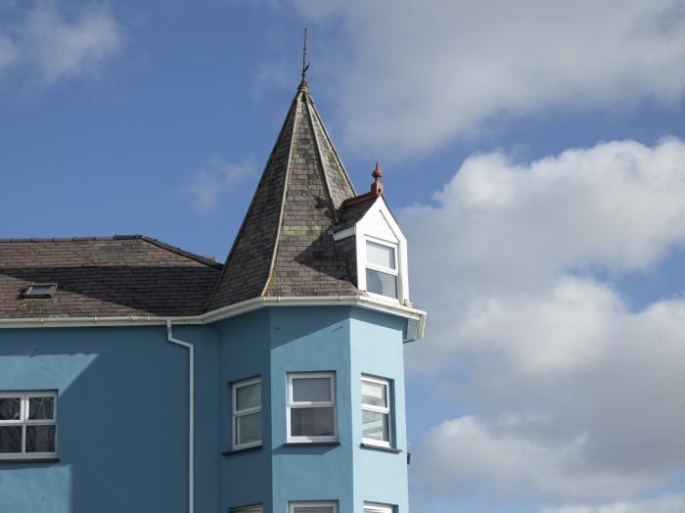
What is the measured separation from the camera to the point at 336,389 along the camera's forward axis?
91.2 feet

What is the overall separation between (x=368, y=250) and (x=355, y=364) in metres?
2.97

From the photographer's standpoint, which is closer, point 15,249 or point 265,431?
point 265,431

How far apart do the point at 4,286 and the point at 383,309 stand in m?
9.15

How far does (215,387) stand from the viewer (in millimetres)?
28984

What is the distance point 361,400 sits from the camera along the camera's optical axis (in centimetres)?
2802

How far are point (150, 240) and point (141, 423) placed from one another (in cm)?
605

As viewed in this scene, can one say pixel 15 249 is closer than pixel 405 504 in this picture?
No

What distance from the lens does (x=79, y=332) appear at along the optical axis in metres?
29.4

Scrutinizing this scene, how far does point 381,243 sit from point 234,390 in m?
4.75

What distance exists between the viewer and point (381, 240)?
1181 inches

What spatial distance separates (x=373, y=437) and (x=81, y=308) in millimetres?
7311

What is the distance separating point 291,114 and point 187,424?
8.52 meters

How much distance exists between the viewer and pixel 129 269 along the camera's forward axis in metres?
31.6

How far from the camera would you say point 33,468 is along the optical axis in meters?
28.2

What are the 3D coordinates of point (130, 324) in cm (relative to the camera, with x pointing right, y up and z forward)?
(-474, -152, 2928)

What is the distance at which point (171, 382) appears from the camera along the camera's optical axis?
29016 millimetres

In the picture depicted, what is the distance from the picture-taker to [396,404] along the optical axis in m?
28.7

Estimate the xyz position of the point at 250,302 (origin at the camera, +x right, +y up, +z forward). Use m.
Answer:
(-1.99, -0.98, 28.25)

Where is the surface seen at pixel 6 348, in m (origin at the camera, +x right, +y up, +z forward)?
(-7.50, -2.04, 29.22)
